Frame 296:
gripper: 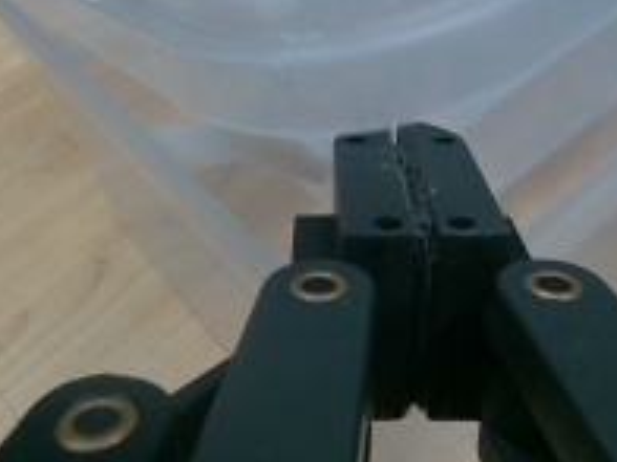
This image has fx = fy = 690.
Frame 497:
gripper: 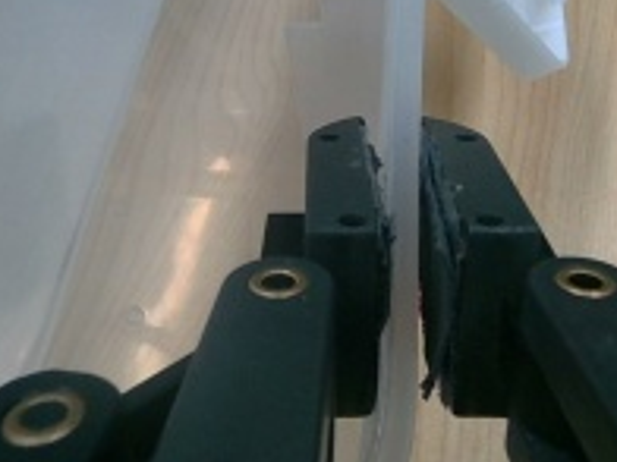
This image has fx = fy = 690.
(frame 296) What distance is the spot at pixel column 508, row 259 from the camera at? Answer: about 3.3 inches
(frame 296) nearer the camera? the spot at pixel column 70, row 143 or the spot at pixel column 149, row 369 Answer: the spot at pixel column 149, row 369
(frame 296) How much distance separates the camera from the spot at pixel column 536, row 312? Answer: about 2.9 inches
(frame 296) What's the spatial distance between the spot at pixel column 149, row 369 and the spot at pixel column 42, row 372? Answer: about 1.4 inches
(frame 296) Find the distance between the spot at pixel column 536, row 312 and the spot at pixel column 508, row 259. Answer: about 0.5 inches
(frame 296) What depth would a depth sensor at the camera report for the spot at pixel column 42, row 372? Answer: about 9.2 inches
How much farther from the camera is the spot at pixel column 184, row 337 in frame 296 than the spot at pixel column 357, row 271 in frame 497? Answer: 6.0 inches
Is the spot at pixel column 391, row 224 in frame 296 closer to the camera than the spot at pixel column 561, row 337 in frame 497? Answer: no
